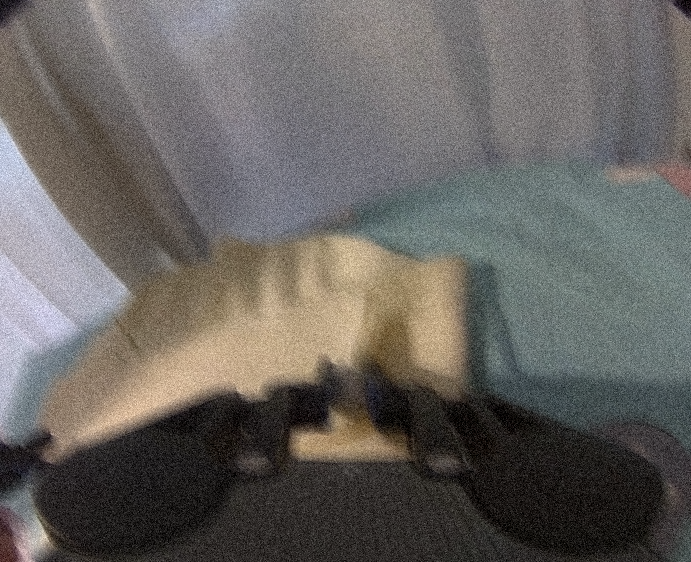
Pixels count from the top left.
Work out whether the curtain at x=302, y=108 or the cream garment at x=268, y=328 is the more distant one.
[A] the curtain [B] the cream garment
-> A
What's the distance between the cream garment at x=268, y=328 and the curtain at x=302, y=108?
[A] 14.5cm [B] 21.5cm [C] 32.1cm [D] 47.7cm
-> B
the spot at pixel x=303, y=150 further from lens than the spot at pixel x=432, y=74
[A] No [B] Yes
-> B
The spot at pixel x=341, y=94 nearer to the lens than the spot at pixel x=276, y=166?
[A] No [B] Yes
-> B
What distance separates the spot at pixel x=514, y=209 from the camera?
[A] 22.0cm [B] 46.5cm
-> A
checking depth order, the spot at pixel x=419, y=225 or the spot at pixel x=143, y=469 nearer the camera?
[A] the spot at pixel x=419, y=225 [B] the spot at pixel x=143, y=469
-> B
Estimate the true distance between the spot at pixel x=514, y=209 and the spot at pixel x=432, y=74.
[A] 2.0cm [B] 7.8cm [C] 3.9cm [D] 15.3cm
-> D
